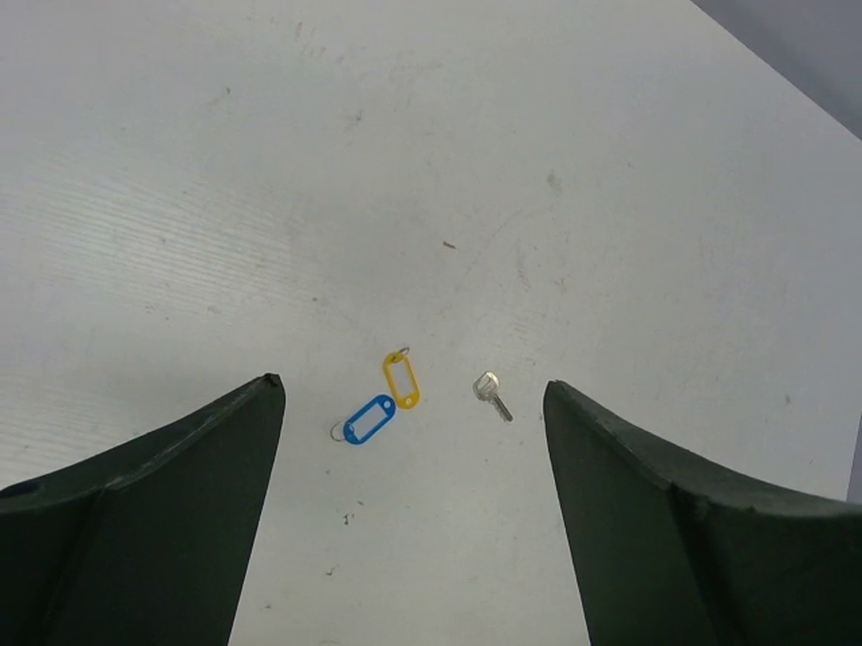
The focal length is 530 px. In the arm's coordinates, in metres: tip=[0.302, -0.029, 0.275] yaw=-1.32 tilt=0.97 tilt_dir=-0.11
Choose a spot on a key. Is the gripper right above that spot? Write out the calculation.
Key: at (493, 395)
Spot straight below the gripper: (259, 350)
Offset right in the picture ≈ 0.203 m
Offset up in the picture ≈ -0.044 m
Picture right, in the arm's axes = (cos(yaw), sin(yaw)) = (cos(-1.32), sin(-1.32)) = (0.248, -0.969)
Picture up, in the arm's axes = (-sin(yaw), cos(yaw)) = (0.969, 0.248)
Move = offset right × picture right + offset up × picture up = 0.203 × (0.248, -0.969) + (-0.044) × (0.969, 0.248) = (0.008, -0.208) m
Goal = tip + move = (0.302, -0.029) + (0.008, -0.208) = (0.310, -0.237) m
Length of the move = √(0.008² + (-0.208)²) = 0.208 m
Lined up (within 0.02 m)? 0.208 ≥ 0.02, so no
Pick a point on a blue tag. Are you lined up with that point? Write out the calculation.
Blue tag: at (365, 417)
Spot straight below the gripper: (259, 350)
Offset right in the picture ≈ 0.082 m
Offset up in the picture ≈ -0.056 m
Picture right, in the arm's axes = (cos(yaw), sin(yaw)) = (cos(-1.32), sin(-1.32)) = (0.248, -0.969)
Picture up, in the arm's axes = (-sin(yaw), cos(yaw)) = (0.969, 0.248)
Move = offset right × picture right + offset up × picture up = 0.082 × (0.248, -0.969) + (-0.056) × (0.969, 0.248) = (-0.034, -0.093) m
Goal = tip + move = (0.302, -0.029) + (-0.034, -0.093) = (0.268, -0.122) m
Length of the move = √((-0.034)² + (-0.093)²) = 0.099 m
Lined up (within 0.02 m)? 0.099 ≥ 0.02, so no
